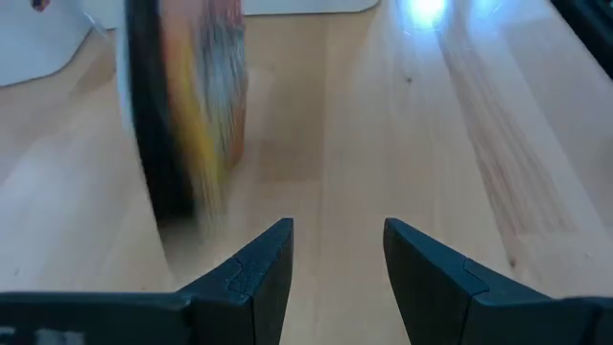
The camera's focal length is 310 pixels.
<question>please estimate depth for pixel x=506, y=36
In cm, please. Use a full sentence.</question>
<answer>The camera depth at pixel x=506, y=36 is 24.8 cm.</answer>
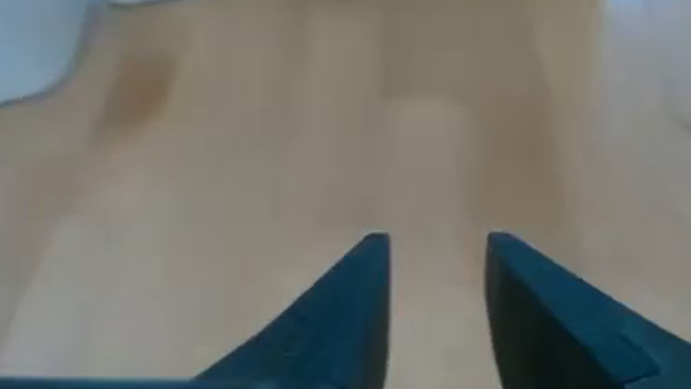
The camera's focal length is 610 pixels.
<question>please estimate depth for pixel x=331, y=60
In cm, please. Use a full sentence.</question>
<answer>The camera depth at pixel x=331, y=60 is 37.8 cm.</answer>
